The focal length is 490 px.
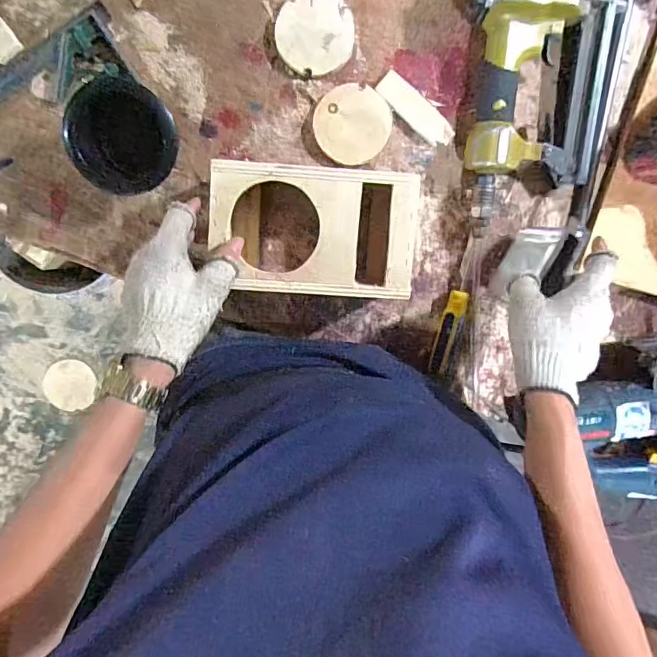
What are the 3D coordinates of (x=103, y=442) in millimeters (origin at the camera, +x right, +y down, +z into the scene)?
(-165, 83, 365)

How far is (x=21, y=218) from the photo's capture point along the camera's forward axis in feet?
1.72

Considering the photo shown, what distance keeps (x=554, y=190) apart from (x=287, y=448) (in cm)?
42.7

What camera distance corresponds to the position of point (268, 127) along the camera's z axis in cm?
52.0

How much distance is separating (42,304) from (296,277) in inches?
39.74

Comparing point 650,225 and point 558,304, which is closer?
point 558,304

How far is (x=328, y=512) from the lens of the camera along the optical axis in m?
0.27

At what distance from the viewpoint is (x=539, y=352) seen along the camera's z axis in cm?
42.4

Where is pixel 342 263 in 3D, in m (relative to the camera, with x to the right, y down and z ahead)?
(0.013, -0.063, 0.469)

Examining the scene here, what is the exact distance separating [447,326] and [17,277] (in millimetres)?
859

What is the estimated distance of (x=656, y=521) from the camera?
4.487ft

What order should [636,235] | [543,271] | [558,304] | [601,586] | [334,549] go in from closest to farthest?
[334,549] → [601,586] → [558,304] → [543,271] → [636,235]

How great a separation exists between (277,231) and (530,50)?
1.030ft

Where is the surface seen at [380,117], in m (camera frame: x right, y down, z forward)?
(0.055, -0.225, 0.516)

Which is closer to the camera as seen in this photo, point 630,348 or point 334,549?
point 334,549

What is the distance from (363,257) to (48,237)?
34.2cm

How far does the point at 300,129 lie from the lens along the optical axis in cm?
52.2

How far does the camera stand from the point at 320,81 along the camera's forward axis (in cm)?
51.2

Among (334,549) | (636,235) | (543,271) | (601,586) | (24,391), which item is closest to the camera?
(334,549)

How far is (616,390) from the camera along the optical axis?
529mm

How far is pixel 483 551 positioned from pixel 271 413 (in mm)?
153

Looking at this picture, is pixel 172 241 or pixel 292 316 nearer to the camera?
pixel 172 241

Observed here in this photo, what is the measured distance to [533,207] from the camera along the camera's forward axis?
547 mm
